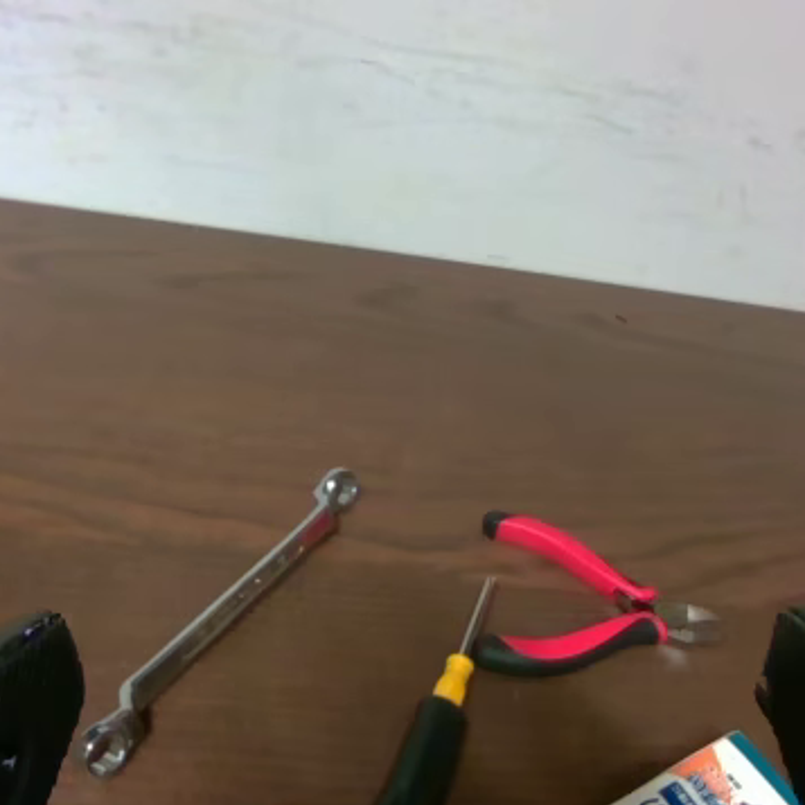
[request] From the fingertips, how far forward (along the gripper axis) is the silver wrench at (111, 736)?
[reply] 9.8 centimetres
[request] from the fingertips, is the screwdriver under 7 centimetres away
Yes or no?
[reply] No
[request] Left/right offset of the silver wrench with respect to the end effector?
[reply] 9.7 centimetres to the left
